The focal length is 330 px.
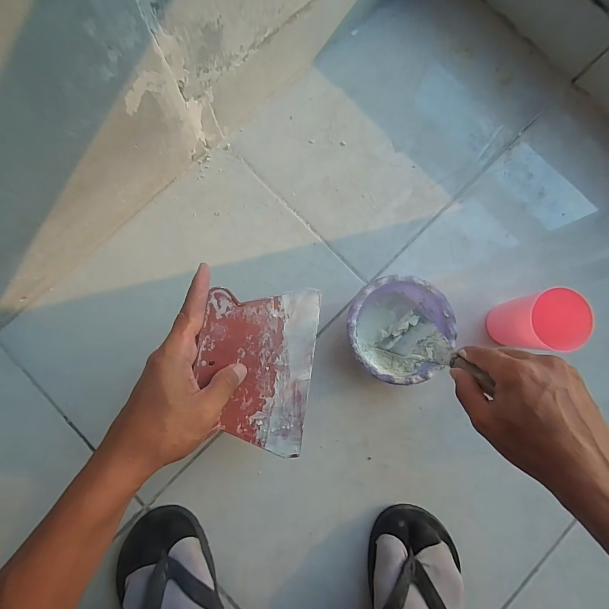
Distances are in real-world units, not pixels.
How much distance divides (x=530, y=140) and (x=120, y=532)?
770 mm

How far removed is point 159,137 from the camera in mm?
378

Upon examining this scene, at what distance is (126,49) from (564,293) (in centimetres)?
48.5

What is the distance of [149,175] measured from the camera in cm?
41.8

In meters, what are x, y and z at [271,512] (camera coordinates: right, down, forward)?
(-0.043, 0.267, 0.423)

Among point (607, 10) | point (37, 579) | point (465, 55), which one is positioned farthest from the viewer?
point (465, 55)

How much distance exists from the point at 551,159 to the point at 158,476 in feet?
2.314

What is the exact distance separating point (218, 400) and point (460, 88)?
0.552 metres

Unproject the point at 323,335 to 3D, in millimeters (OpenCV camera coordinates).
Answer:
(26, 42, 443)

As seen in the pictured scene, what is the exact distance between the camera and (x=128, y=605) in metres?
0.367

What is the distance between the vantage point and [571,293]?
36.1 cm

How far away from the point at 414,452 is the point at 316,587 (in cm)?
20.3

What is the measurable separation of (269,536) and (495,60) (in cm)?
74.6

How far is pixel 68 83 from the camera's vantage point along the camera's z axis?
0.265 metres

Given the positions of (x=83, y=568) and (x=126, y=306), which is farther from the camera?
(x=126, y=306)

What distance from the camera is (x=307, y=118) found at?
47.9 cm

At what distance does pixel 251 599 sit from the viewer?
1.329 feet

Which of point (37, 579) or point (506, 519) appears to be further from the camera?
point (506, 519)

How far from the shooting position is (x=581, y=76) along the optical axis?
47.6cm

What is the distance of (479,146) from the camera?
18.94 inches

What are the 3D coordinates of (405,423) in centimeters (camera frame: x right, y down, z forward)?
(13.3, 15.7, 43.7)

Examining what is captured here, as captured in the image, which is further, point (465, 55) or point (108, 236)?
point (465, 55)

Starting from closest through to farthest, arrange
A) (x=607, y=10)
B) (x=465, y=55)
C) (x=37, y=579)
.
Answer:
(x=37, y=579) < (x=607, y=10) < (x=465, y=55)
